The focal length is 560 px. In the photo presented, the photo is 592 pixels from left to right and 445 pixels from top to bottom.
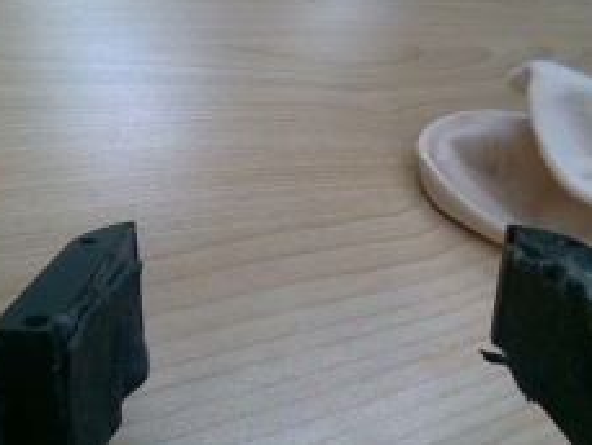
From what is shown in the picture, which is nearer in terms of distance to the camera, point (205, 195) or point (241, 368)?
point (241, 368)

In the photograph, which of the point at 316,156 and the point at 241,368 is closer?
the point at 241,368

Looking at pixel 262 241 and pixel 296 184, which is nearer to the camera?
pixel 262 241

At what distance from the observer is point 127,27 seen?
0.216m

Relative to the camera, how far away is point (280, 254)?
15.4cm

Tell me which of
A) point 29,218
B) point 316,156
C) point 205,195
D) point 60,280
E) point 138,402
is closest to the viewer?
point 60,280

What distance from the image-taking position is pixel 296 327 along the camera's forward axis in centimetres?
13.8

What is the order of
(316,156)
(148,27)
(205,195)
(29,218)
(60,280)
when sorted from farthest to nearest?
(148,27) → (316,156) → (205,195) → (29,218) → (60,280)

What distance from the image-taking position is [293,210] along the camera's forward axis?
0.168 m

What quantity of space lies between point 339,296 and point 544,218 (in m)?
0.079

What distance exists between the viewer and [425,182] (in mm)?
191

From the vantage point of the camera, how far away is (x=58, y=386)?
0.063 m

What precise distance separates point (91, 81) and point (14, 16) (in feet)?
0.151

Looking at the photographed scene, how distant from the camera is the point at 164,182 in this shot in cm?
16.1

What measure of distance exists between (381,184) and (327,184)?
0.020 metres

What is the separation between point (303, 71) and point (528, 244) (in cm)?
15.4

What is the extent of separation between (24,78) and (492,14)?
0.869 ft

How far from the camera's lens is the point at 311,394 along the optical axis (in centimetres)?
12.6

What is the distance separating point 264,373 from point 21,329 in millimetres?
73

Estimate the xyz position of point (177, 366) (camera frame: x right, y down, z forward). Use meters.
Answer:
(-0.026, 0.032, 0.121)

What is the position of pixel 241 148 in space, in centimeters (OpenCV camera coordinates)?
(-1.8, -2.4, 18.2)

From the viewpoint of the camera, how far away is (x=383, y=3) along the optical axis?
30.1 cm

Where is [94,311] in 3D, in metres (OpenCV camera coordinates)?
(-0.026, 0.012, 0.071)
